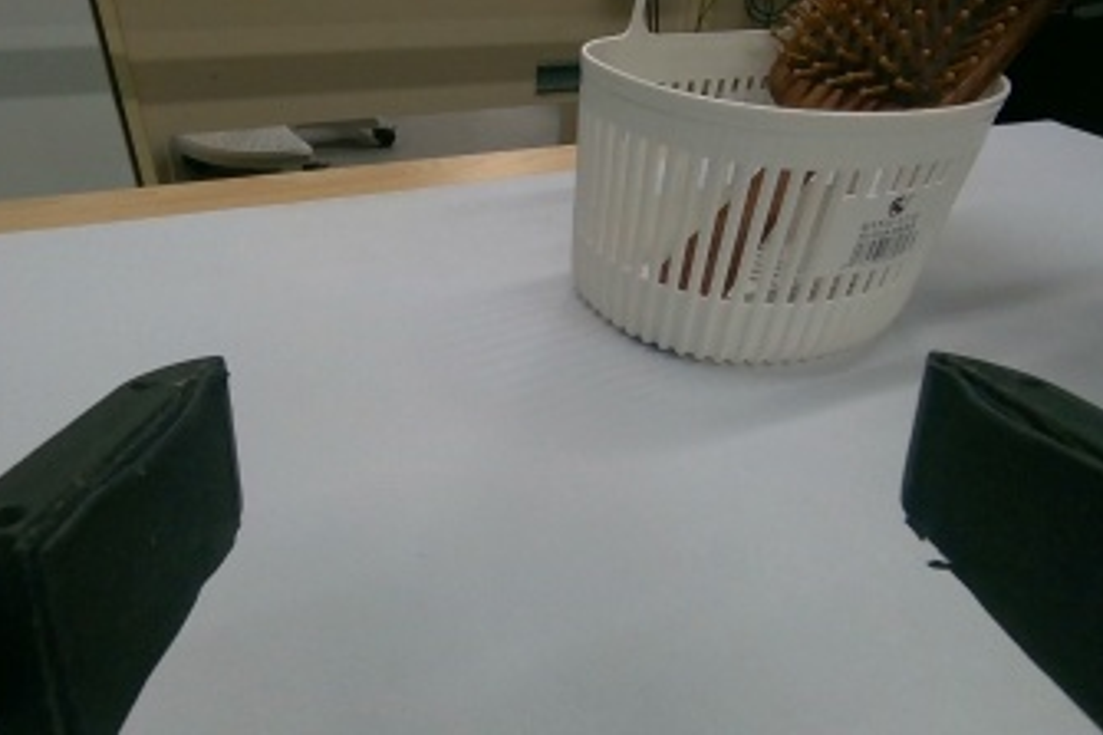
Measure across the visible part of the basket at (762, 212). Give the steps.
Physical span ≈ 13.7 cm
Edge pixels: (582, 118), (926, 249)
Span in the image = √((926 − 582)² + (249 − 118)²) = 368 px
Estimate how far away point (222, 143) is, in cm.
182.1
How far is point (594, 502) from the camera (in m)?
0.218
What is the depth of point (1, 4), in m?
1.086
